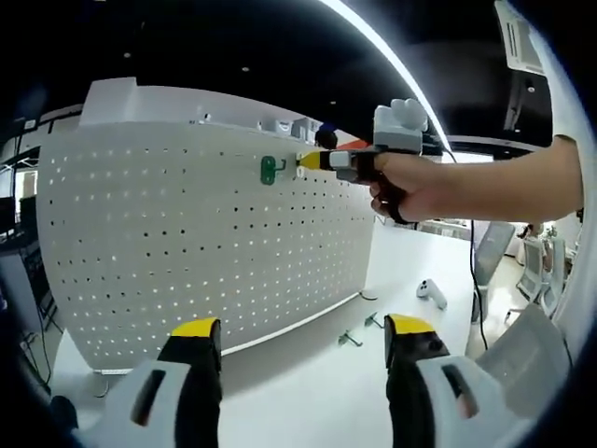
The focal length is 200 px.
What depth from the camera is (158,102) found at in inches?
66.31

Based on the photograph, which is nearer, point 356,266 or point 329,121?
point 356,266

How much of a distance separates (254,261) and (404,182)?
243 millimetres

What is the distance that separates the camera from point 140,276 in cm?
18.9

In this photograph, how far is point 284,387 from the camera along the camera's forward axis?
0.762ft

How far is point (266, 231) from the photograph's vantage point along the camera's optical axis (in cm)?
31.0

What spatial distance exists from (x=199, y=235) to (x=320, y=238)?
0.24m

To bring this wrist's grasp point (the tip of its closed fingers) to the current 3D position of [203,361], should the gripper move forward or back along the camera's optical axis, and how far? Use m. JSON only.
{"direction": "back", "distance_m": 0.064}

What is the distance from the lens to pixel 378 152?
0.712ft

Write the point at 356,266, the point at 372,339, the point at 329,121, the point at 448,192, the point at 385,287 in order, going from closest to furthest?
the point at 448,192
the point at 372,339
the point at 356,266
the point at 385,287
the point at 329,121

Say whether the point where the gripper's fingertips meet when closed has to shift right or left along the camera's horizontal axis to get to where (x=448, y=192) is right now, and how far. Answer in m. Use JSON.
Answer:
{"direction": "right", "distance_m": 0.160}

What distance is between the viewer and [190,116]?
2.05 m

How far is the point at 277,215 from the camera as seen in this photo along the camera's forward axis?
31.8 cm

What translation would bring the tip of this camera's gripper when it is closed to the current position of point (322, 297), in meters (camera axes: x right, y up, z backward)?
(0.052, -0.110, -0.314)

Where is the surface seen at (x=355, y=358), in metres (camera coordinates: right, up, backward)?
(0.102, -0.242, -0.298)

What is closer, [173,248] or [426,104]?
[173,248]

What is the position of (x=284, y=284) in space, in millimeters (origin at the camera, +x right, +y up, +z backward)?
(-30, -104, -356)

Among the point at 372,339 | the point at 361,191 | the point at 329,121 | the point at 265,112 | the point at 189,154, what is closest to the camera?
the point at 189,154

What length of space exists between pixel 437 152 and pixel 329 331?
5.66m

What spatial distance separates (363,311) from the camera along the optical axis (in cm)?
46.2

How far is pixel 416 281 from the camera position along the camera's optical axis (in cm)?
62.7

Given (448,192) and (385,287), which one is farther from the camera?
(385,287)

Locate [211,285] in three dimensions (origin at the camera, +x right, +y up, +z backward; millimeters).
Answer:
(-132, -84, -261)

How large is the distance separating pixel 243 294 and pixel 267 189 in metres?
0.17

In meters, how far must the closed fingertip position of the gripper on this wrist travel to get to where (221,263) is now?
0.18

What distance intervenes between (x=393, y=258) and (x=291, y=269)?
0.74m

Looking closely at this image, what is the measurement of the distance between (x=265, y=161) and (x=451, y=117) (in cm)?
447.8
